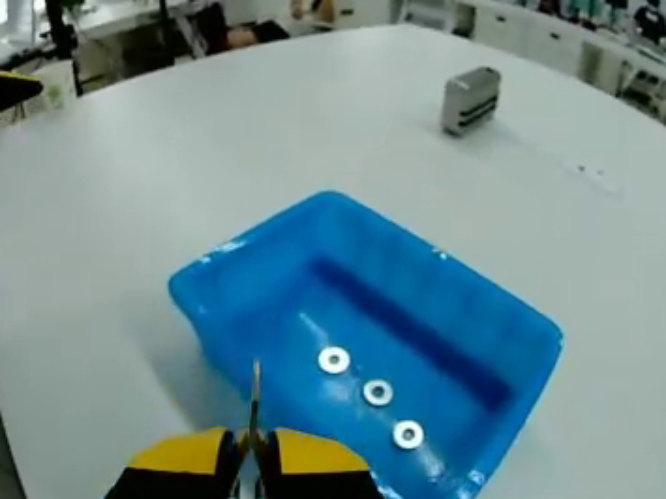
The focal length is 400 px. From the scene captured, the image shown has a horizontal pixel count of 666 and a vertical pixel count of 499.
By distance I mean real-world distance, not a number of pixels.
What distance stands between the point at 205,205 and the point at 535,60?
257.2 cm

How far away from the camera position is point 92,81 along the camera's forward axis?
261.1cm

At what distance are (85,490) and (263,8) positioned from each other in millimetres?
4408

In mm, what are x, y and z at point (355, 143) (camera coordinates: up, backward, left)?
(112, -413, -26)

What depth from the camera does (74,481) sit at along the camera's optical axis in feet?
0.462

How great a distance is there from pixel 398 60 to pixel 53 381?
740 millimetres

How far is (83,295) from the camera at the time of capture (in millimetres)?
232

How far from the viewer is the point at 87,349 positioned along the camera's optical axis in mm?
202

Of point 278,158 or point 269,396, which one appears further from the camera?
point 278,158

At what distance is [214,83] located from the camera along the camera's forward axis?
0.566 metres

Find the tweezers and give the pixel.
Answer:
(252, 406)

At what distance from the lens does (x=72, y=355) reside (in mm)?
197

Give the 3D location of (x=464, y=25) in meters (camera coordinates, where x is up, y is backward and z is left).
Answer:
(1.583, -2.457, -1.042)

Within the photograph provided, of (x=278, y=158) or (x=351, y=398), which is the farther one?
(x=278, y=158)

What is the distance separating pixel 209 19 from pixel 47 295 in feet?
7.816

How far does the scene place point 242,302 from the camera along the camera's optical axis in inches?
8.84

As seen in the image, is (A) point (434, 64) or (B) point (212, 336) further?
(A) point (434, 64)

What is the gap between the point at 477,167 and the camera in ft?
1.289
